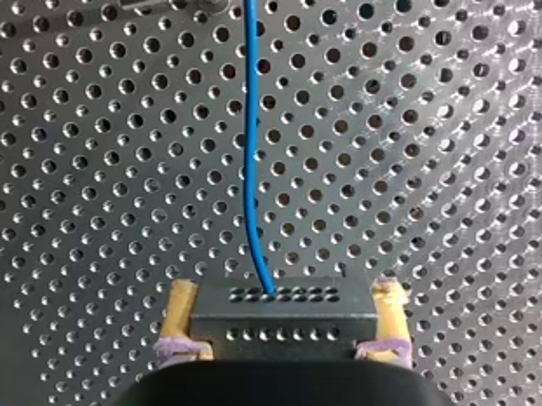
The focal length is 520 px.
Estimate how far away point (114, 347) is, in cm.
36.9
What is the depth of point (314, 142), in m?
0.313
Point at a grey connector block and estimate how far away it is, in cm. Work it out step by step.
Position in the image: (305, 323)
Opposite edges: (192, 318), (377, 318)
Apparent size = 377 - 192 = 185 px
Physical size ~ 3.9 cm
Depth = focal length * physical size / apparent size = 520 * 3.9 / 185 = 11.0 cm
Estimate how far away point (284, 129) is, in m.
0.311
